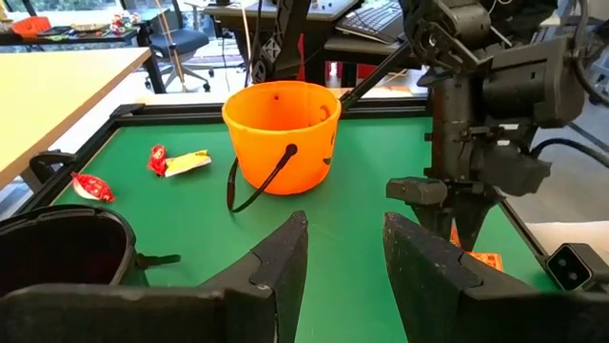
1. Which half of the photo, left or right, would you crop off to keep the red candy at 91,187?
right
2. Should a rope on the red candy at 91,187 be pulled leftwards to centre it in the frame?
no
